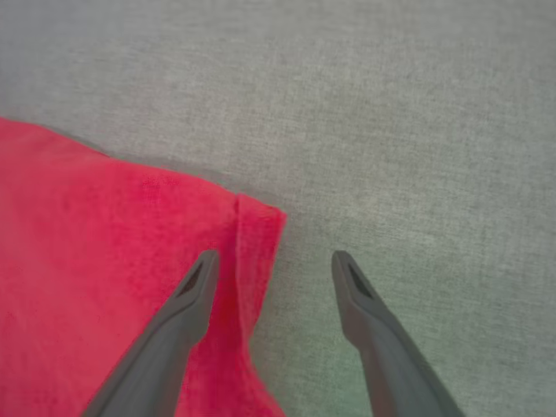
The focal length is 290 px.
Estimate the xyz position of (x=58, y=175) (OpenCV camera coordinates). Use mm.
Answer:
(-114, -17, 144)

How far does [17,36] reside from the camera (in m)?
0.184

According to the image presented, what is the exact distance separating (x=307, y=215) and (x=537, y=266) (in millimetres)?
107

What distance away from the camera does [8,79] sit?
0.572 feet

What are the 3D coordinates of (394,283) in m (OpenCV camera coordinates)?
(0.053, 0.034, 0.131)

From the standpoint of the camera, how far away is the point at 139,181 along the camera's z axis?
0.141 metres

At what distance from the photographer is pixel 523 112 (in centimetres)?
14.4

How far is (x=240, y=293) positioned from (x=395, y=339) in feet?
0.250

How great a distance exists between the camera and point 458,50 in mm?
154

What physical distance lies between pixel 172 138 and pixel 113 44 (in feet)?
0.265

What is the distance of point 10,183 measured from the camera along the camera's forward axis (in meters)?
0.146

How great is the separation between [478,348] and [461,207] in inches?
2.48

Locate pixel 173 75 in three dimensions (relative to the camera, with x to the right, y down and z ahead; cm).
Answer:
(-6.0, -7.6, 16.2)

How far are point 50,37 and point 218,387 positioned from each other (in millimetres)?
237

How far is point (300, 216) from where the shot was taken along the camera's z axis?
0.139 m

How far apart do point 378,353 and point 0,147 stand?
211 millimetres

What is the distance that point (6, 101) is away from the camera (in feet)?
0.557

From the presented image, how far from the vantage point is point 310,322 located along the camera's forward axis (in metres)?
0.131
